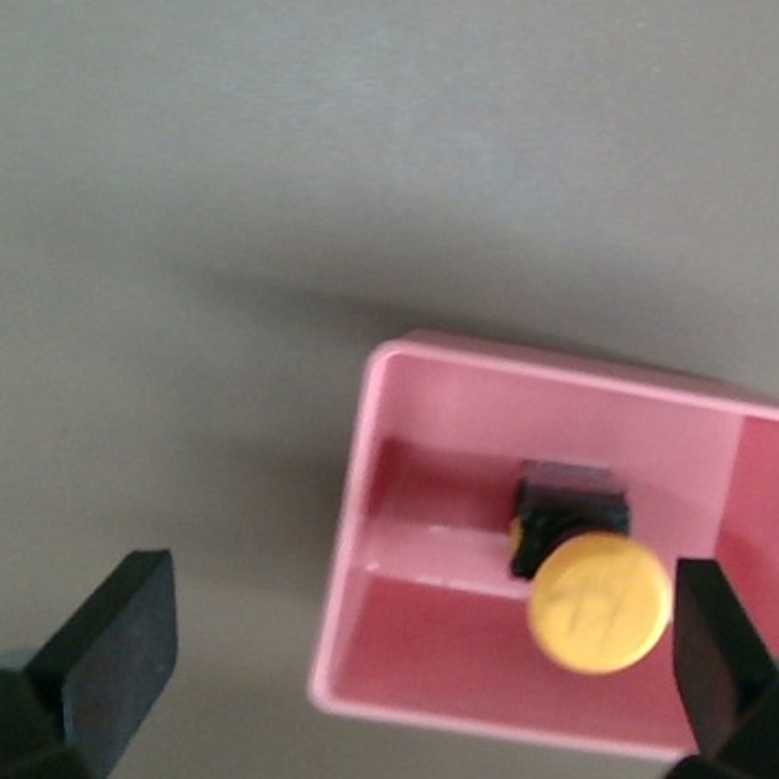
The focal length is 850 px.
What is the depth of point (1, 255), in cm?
29.1
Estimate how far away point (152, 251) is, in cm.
29.4
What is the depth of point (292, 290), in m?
0.30
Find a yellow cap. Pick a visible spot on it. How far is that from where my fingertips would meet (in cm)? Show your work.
Where the fingertips would meet: pixel (432, 578), depth ≈ 16.4 cm
Yellow cap: pixel (602, 593), depth ≈ 23.2 cm
Forward = object depth - fingertip depth = 23.2 - 16.4 = 6.8 cm
Right of the fingertips ≈ 4.2 cm
Down from the fingertips ≈ 2.9 cm
Straight-line distance = sqrt(forward^2 + right^2 + down^2) = sqrt(6.8^2 + 4.2^2 + 2.9^2) = 8.5 cm
